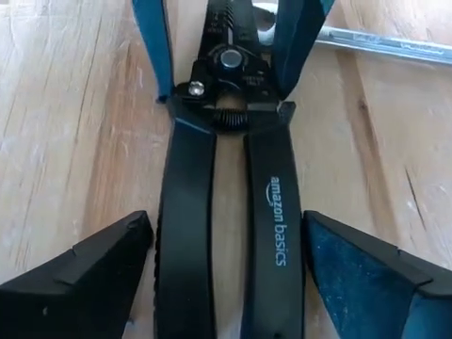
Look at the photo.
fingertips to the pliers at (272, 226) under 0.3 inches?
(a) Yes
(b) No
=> (b)
